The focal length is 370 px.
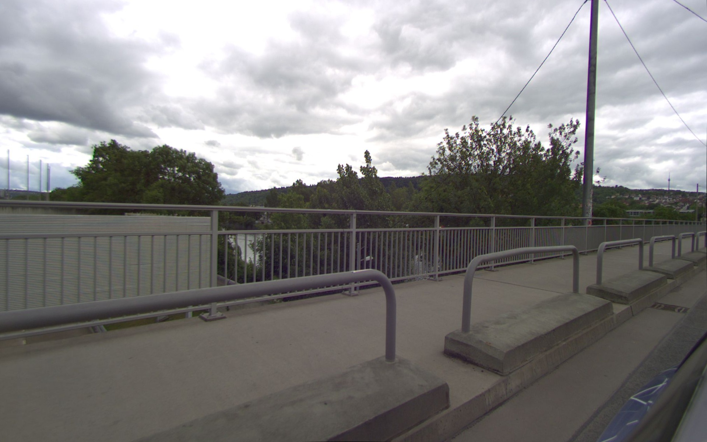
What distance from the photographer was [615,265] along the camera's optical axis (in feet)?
33.2

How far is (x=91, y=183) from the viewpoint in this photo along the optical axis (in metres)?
57.3

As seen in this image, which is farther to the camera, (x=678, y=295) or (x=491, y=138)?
(x=491, y=138)

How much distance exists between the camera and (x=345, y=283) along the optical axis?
73.2 ft

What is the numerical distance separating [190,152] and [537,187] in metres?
38.1

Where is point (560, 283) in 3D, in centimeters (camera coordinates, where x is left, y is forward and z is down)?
(-417, 719, 126)

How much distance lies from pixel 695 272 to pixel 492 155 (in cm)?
1005

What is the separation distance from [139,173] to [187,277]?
1229 inches

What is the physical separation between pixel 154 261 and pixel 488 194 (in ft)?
51.5

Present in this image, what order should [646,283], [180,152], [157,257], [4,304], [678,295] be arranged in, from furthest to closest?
[180,152] > [157,257] > [4,304] > [678,295] > [646,283]

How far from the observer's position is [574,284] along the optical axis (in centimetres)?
699

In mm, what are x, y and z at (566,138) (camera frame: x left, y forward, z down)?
(-10267, 17233, -3562)

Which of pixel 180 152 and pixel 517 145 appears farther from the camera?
pixel 180 152

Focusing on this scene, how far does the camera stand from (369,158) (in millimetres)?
22683

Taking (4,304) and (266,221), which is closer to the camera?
(4,304)

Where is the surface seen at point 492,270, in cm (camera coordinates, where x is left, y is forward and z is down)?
(-332, 843, 120)

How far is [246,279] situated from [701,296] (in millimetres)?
35581

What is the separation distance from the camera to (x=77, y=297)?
1597cm

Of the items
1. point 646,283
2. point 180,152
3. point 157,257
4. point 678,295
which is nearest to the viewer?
point 646,283

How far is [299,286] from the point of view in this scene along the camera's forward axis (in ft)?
102

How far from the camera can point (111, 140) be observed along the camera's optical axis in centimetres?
6052

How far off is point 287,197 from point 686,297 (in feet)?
111

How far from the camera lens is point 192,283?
19.1 meters
